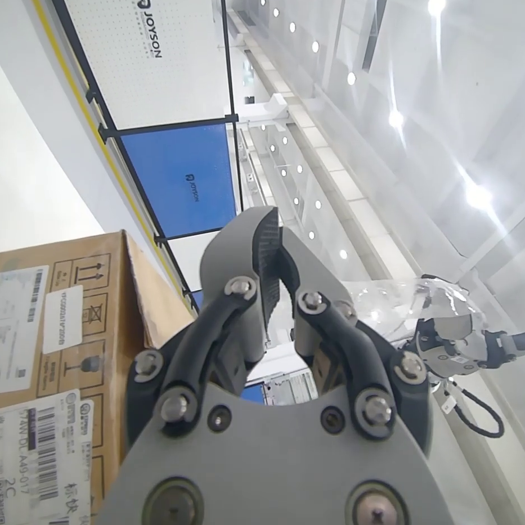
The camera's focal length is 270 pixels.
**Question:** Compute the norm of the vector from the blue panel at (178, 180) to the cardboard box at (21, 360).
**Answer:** roughly 2775 millimetres

